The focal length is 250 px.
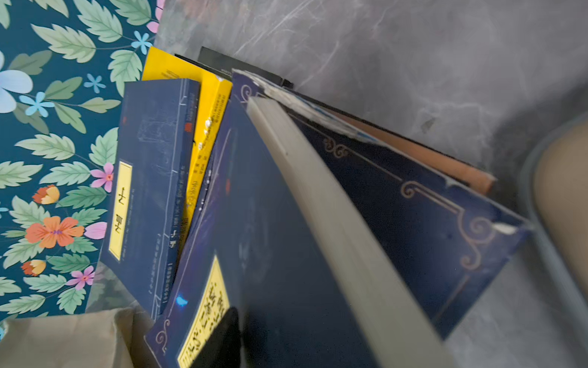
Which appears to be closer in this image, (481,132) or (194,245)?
(481,132)

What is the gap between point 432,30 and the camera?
14.7 centimetres

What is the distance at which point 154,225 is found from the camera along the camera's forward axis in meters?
0.211

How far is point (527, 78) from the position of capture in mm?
119

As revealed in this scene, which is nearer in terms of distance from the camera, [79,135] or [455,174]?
[455,174]

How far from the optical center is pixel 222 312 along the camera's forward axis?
0.125 meters

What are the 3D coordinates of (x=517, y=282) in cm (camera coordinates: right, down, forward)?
(10.1, 4.2, 12.0)

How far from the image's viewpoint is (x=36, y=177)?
40.2 centimetres

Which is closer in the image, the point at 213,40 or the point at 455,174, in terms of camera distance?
the point at 455,174

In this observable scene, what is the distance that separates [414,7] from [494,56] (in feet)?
0.180

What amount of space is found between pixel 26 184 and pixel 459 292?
59.0cm

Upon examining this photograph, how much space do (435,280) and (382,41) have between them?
0.455ft

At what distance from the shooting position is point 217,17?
289 mm

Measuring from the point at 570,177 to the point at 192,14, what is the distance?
1.296 feet

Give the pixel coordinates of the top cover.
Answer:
[302,269]

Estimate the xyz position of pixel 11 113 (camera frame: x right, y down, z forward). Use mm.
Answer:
(-412, -95, 346)

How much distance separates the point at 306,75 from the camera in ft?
0.663

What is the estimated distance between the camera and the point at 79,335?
321 mm
